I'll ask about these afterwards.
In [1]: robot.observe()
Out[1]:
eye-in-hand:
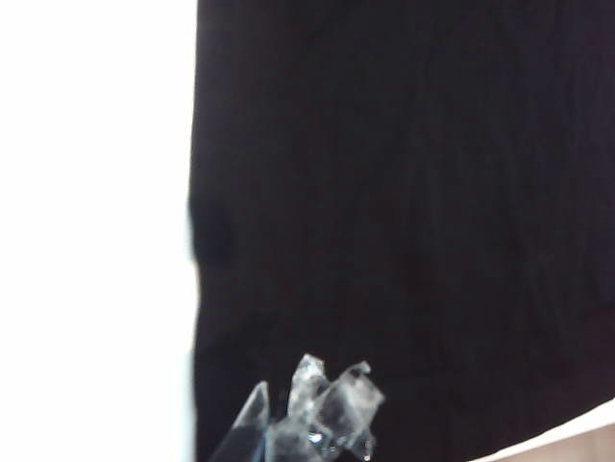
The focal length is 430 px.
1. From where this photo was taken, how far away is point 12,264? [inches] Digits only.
5
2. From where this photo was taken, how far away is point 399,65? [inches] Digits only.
9
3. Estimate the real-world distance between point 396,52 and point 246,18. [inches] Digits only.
3
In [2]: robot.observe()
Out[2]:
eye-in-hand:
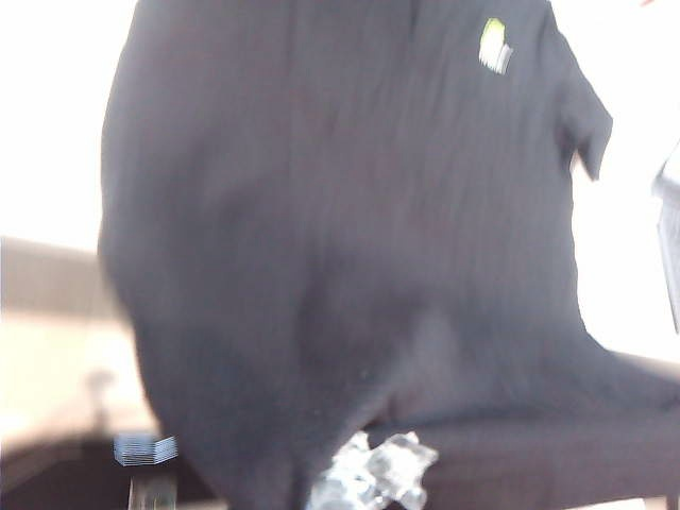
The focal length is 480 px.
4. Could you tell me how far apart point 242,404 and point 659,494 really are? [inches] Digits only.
10
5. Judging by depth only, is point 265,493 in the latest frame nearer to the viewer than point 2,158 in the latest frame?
Yes.
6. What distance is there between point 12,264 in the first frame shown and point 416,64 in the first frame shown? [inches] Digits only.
8
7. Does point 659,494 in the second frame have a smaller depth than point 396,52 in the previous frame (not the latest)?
No.
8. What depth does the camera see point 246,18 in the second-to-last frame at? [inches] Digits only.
7
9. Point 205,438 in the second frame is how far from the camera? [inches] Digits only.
7
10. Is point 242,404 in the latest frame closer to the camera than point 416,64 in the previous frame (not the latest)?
Yes.
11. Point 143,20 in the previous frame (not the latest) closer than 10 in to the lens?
Yes.
